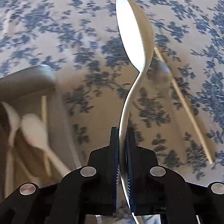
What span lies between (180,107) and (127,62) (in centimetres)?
10.6

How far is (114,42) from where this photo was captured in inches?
12.25

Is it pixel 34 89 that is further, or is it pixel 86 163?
pixel 34 89

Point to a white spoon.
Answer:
[132,34]

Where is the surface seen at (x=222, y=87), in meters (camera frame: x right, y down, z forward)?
(0.167, -0.033, 0.261)

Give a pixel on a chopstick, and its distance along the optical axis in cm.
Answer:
(183,104), 25.1 cm

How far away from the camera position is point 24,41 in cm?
32.8

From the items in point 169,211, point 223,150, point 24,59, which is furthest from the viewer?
point 24,59

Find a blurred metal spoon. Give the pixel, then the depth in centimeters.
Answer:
(163, 69), 28.1 centimeters

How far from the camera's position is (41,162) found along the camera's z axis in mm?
231

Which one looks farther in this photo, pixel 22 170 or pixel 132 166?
pixel 22 170

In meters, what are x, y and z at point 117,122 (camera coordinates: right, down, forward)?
(0.008, 0.013, 0.251)

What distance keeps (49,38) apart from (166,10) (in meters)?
0.238

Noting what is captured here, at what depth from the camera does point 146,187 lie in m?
0.078

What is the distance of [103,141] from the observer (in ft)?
0.794

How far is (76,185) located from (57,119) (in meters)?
0.190

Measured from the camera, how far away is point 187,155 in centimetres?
22.5

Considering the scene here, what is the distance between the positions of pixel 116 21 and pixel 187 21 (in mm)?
140

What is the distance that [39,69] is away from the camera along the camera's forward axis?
0.769 feet

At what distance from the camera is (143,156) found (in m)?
0.096
